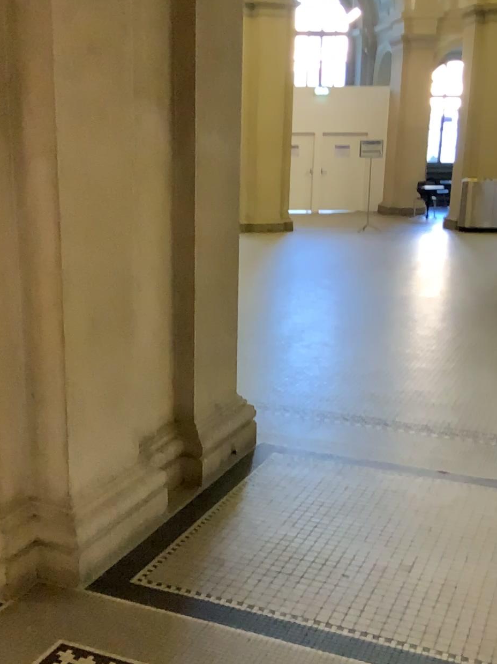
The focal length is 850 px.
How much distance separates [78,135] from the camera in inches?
116

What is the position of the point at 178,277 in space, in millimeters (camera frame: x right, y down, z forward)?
(-327, -255, 3974)

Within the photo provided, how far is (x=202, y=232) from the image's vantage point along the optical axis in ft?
13.2

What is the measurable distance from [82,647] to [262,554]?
36.6 inches

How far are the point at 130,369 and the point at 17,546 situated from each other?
2.90 feet

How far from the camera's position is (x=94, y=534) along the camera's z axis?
319 centimetres

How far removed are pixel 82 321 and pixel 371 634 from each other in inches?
58.2

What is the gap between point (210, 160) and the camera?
3977 mm

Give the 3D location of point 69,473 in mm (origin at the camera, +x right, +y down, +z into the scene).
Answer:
(-659, 524, 3096)

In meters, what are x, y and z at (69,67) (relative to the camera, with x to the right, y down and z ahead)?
(-0.60, -0.89, 2.89)

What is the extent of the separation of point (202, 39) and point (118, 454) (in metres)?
1.87

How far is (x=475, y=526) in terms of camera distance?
3674 mm

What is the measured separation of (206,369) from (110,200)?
1.19 m

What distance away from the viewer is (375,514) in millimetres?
3780

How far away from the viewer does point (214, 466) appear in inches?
161

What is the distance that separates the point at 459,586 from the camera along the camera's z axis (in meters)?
3.14

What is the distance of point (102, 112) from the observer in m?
3.12
